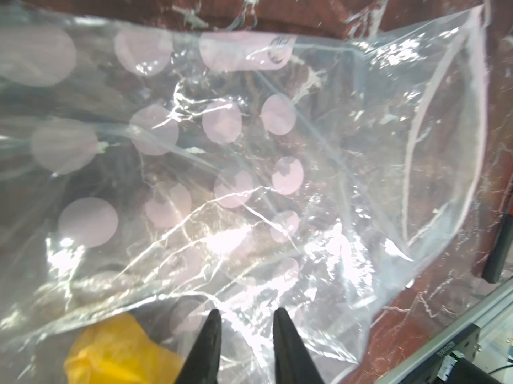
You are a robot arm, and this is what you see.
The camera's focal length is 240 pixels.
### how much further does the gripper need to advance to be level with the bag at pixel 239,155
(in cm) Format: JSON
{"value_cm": 8.8}

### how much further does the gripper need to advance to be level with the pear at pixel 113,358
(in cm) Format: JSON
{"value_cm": 1.1}

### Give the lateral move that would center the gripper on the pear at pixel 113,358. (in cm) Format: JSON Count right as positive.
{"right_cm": -7.1}

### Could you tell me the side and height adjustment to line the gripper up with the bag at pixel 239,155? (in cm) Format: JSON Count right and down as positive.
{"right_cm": -0.6, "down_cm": -3.1}

